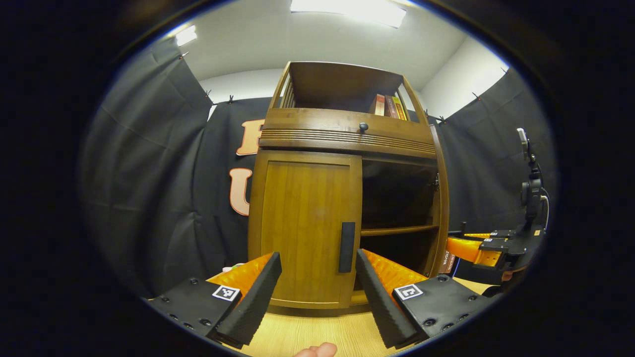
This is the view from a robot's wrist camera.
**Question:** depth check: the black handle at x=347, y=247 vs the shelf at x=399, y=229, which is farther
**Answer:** The shelf.

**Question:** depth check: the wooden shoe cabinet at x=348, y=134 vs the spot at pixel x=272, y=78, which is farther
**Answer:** The spot at pixel x=272, y=78.

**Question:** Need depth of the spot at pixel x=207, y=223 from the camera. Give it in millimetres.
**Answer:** 853 mm.

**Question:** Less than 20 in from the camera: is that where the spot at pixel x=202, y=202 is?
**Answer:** No.

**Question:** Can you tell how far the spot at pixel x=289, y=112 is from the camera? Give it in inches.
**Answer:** 18.0 in.

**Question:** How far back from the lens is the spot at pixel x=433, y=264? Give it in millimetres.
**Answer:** 329 mm.

